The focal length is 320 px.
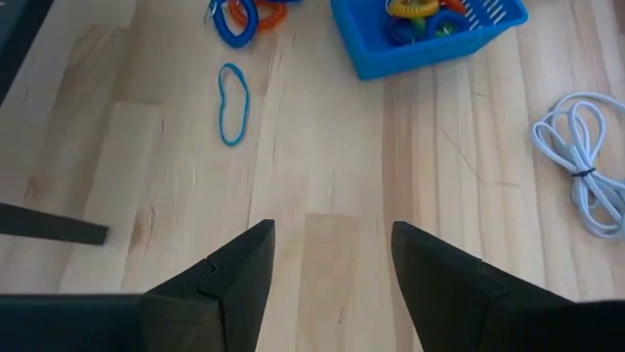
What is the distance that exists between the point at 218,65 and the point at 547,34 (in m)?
0.346

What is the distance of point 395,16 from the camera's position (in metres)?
0.308

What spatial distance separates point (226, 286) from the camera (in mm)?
62

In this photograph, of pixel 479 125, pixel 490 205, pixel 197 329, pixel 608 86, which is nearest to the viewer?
pixel 197 329

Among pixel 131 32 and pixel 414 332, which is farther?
pixel 131 32

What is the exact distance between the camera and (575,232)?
280mm

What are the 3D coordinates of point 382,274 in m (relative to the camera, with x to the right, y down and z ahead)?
(0.059, 0.079, 0.259)

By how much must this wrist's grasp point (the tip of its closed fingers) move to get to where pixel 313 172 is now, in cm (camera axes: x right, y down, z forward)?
(-0.7, -2.3, 16.8)

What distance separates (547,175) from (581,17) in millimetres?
197

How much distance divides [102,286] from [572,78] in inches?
18.75

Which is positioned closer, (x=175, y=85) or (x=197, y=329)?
(x=197, y=329)

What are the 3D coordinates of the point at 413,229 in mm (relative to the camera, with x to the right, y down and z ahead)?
(31, 16, 96)

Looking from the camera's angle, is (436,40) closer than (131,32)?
Yes

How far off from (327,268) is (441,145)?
0.505 feet

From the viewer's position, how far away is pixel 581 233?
0.280m

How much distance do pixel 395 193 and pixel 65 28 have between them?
343 millimetres

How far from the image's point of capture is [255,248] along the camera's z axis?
0.081m

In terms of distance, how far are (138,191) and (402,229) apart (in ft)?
0.783

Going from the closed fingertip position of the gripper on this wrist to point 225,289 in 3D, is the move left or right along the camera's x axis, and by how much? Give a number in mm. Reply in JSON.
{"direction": "left", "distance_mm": 27}

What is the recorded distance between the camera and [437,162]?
0.288 meters

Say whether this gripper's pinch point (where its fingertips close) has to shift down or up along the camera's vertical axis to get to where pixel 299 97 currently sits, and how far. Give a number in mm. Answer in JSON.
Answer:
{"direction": "up", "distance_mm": 93}

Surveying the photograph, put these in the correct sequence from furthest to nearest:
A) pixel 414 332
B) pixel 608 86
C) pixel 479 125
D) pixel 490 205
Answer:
pixel 608 86, pixel 479 125, pixel 490 205, pixel 414 332

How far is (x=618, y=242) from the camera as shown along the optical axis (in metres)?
0.280

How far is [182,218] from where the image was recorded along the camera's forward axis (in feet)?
0.851

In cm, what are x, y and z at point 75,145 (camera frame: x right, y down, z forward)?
(-20.1, -2.8, 26.9)

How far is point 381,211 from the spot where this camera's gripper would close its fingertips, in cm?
17.2

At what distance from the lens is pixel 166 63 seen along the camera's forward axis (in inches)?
11.64
